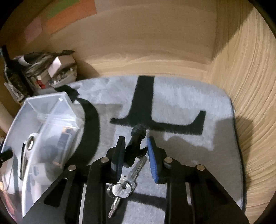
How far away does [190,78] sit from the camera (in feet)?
0.94

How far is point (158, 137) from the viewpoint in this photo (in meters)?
0.16

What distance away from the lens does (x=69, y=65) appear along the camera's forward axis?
0.897 feet

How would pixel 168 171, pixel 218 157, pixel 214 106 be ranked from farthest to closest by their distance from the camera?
pixel 214 106 → pixel 218 157 → pixel 168 171

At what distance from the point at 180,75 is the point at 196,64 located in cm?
6.5

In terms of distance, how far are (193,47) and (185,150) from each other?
25.9 centimetres

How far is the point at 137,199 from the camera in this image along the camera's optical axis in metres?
0.10

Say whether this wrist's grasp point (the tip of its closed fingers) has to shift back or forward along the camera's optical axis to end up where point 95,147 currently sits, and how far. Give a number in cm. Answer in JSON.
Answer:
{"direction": "forward", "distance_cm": 3.0}

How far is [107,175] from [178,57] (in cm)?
30.8

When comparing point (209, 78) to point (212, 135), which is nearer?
point (212, 135)

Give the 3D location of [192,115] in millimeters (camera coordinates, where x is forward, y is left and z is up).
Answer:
(178, -106, -2)

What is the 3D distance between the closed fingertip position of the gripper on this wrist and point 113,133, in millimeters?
57

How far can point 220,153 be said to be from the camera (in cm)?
12.4

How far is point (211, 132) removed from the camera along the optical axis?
151mm

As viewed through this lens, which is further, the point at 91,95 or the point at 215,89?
the point at 91,95

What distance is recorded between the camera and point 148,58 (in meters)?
0.27

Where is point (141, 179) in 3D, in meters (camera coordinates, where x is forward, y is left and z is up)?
(0.123, -0.008, -0.087)

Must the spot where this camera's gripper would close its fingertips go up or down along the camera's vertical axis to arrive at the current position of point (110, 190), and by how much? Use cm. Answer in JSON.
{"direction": "down", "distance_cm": 6.6}

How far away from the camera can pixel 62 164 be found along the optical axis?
0.13 meters

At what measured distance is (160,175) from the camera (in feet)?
0.20

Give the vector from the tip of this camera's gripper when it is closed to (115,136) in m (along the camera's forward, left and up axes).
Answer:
(0.041, 0.034, 0.001)

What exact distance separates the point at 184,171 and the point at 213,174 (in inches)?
4.02

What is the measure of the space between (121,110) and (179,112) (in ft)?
0.36

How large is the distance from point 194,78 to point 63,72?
407 millimetres

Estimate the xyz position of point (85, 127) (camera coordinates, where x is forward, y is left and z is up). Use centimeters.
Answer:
(18.6, 9.5, -2.5)

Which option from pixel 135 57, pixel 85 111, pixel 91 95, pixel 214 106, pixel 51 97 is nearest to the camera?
pixel 51 97

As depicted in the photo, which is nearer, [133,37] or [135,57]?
[133,37]
